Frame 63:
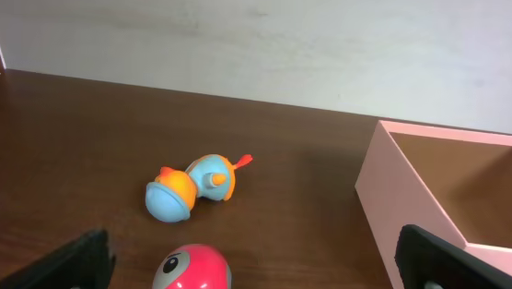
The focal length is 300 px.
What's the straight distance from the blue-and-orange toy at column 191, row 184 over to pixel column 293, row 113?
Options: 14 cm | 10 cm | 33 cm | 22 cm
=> 33 cm
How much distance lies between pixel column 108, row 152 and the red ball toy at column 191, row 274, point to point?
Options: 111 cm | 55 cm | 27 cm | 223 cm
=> 27 cm
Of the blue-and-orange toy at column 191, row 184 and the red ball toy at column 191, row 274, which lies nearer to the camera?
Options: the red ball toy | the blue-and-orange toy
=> the red ball toy
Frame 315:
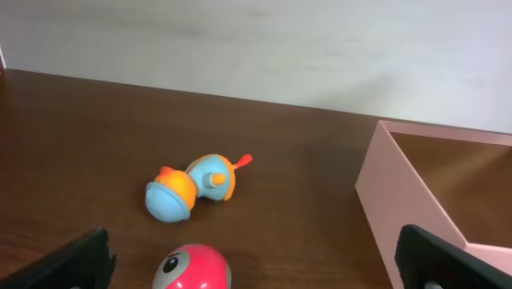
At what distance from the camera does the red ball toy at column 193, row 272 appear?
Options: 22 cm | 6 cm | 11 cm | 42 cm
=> 22 cm
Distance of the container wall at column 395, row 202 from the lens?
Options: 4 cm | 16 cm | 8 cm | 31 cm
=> 31 cm
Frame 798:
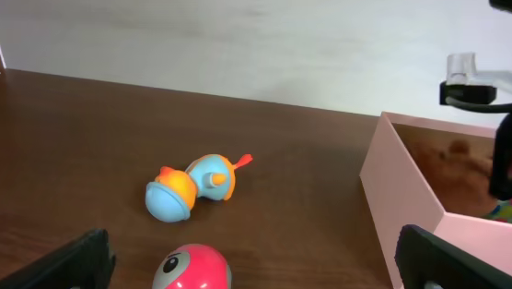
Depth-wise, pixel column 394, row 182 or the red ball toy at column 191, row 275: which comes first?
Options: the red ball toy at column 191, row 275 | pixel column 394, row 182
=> the red ball toy at column 191, row 275
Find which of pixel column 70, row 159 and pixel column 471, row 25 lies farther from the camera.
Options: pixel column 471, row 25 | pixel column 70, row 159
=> pixel column 471, row 25
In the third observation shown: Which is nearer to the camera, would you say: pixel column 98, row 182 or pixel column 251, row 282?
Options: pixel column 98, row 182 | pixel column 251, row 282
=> pixel column 251, row 282
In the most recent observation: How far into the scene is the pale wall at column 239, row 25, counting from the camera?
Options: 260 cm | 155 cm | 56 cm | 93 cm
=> 56 cm
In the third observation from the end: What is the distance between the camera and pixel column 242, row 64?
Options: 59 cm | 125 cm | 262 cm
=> 59 cm
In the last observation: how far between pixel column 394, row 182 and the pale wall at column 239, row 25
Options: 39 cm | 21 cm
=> 39 cm
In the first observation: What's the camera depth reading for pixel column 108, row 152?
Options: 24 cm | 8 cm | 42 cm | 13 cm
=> 42 cm
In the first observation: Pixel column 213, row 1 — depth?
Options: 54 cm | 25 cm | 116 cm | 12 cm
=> 54 cm
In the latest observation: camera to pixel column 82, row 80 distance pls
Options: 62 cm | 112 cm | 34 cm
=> 62 cm
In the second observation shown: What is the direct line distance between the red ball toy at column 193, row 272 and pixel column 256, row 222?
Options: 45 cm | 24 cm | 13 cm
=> 13 cm
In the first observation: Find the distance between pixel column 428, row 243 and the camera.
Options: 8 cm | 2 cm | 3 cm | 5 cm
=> 8 cm
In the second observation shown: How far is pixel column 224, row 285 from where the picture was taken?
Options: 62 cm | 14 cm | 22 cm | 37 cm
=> 22 cm
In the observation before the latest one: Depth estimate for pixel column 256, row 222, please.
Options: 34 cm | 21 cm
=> 34 cm
